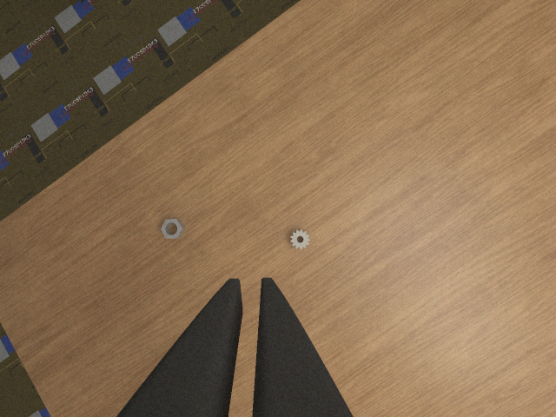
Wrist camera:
(1) I want to know how far the nut at pixel (x=167, y=228) is from the camera. Report lengths in inches. Digits only.
Solution: 16.5
(2) How far is the gear at pixel (x=296, y=241) from where the picture was taken in inches? Digits only.
Solution: 15.6
(3) Need the farther of pixel (x=484, y=170) and pixel (x=32, y=122) from the camera.
Solution: pixel (x=32, y=122)
(4) What is the depth value of pixel (x=330, y=168) in inches? Digits only.
Solution: 16.1
